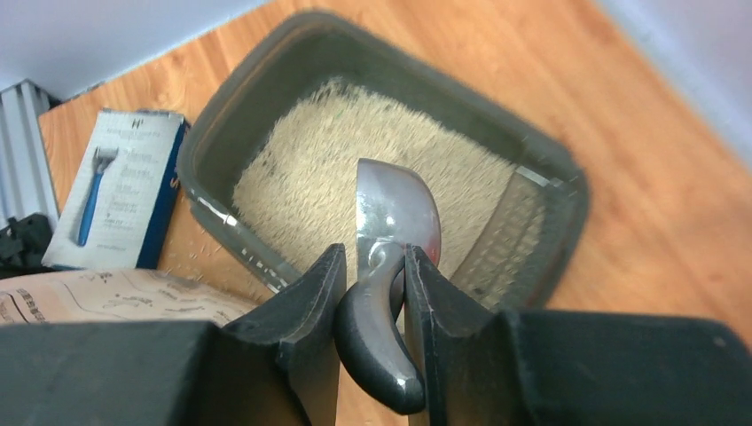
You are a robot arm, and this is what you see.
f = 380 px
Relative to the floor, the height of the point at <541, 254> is three inches.
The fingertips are ten inches off the floor.
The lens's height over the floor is sixteen inches.
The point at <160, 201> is one inch above the floor.
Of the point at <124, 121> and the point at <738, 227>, the point at <124, 121> is higher.
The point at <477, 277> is three inches above the floor.
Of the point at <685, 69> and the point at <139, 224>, the point at <685, 69> is lower.
